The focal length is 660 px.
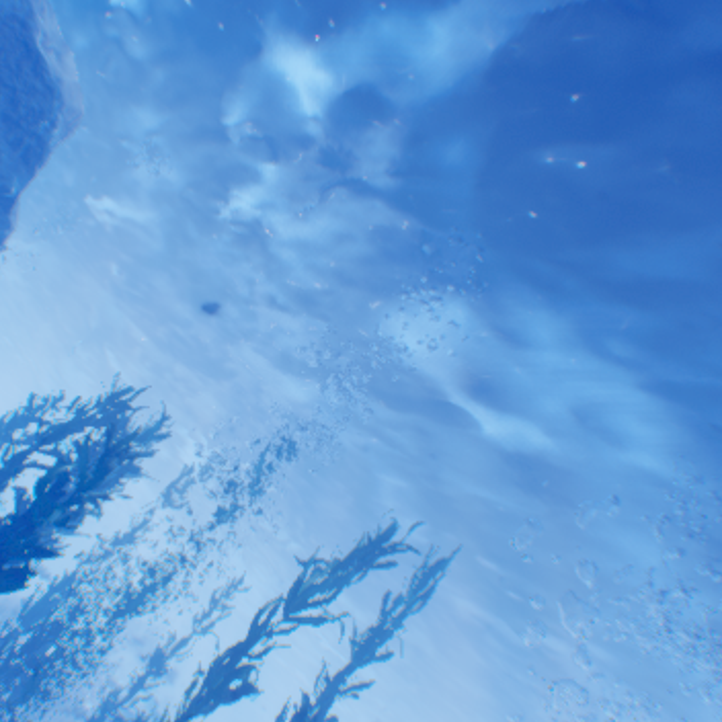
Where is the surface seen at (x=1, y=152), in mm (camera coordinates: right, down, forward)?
(-6676, -3833, 11535)

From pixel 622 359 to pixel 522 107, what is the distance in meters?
4.63

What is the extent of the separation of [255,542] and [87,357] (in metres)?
13.8

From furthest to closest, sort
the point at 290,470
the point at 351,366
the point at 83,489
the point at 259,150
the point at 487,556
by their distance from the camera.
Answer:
the point at 290,470, the point at 487,556, the point at 351,366, the point at 259,150, the point at 83,489

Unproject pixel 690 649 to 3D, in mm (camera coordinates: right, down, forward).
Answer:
(7326, 6567, 15656)

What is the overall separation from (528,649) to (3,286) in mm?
34793

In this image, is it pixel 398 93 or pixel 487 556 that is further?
pixel 487 556

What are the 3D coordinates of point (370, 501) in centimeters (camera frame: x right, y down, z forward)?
(19, 475, 2204)

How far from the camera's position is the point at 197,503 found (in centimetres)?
3770

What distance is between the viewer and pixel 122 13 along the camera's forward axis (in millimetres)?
15095

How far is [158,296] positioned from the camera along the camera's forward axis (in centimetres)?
2343

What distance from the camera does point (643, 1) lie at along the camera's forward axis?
8618mm

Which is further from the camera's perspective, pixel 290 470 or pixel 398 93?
pixel 290 470

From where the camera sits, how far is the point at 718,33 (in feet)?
27.4

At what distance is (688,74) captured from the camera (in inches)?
346

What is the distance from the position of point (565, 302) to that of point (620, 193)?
232cm

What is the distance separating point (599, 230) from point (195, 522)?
117 ft

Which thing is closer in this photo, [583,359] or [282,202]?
[583,359]

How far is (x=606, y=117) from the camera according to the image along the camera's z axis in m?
9.72

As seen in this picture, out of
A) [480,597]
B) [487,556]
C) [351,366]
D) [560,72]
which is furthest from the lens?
[480,597]

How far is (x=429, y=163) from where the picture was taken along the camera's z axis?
12095 mm

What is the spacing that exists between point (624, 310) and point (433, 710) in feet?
86.4

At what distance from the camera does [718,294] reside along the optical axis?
403 inches
